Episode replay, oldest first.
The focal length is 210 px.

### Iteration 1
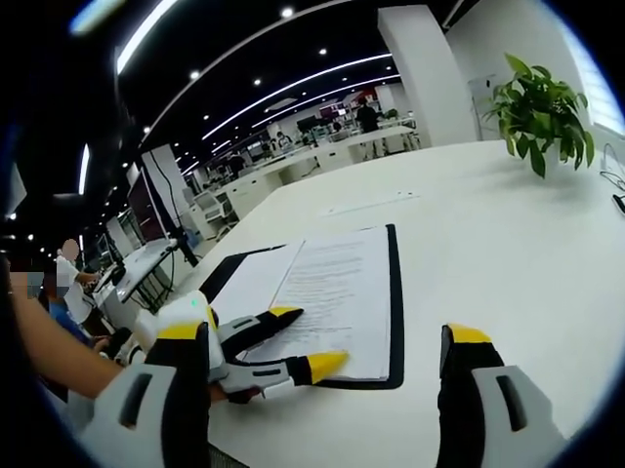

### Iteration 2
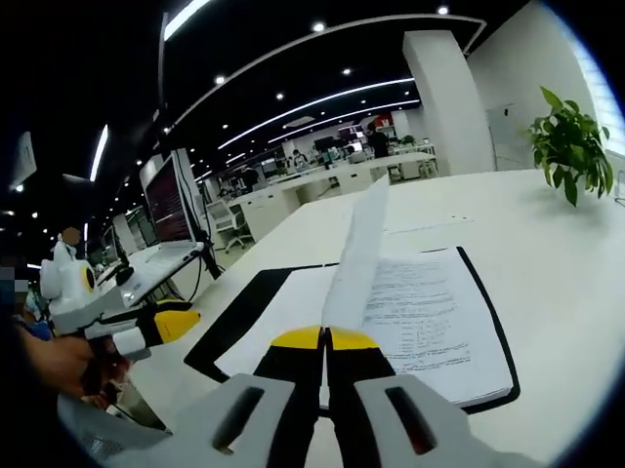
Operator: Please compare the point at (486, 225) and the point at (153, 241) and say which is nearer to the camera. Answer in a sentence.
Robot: Out of the point at (486, 225) and the point at (153, 241), closest to the camera is the point at (486, 225).
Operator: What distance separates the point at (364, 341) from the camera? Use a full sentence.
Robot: The camera's distance to the point at (364, 341) comes out to 85 millimetres.
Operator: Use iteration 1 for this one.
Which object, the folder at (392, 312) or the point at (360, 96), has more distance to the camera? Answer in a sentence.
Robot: Of the folder at (392, 312) and the point at (360, 96), the camera is farther from the point at (360, 96).
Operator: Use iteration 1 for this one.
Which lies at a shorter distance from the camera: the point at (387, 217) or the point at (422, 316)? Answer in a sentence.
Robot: Between the point at (387, 217) and the point at (422, 316), the one more in the foreground is the point at (422, 316).
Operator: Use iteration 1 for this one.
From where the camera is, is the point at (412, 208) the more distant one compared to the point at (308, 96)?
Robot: no
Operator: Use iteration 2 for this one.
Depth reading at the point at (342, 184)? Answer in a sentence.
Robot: From the lens, the point at (342, 184) is about 2389 millimetres away.
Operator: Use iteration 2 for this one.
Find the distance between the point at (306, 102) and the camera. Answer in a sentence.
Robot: The range from the camera to the point at (306, 102) is 4420 millimetres.
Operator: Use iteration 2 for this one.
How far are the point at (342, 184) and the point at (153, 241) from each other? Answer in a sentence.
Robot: A straight line from the point at (342, 184) to the point at (153, 241) would be 4826 millimetres long.
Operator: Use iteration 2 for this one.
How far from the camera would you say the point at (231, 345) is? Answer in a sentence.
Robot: In camera coordinates, the point at (231, 345) has a depth of 291 millimetres.
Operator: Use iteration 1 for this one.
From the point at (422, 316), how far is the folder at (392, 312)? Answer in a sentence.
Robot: The point at (422, 316) and the folder at (392, 312) sit about 38 millimetres from each other.
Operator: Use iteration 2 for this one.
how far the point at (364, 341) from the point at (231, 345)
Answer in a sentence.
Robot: The segment joining the point at (364, 341) and the point at (231, 345) has a length of 299 millimetres.
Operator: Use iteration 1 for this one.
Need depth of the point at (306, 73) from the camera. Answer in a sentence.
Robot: The picture puts the point at (306, 73) at a depth of 3835 millimetres.
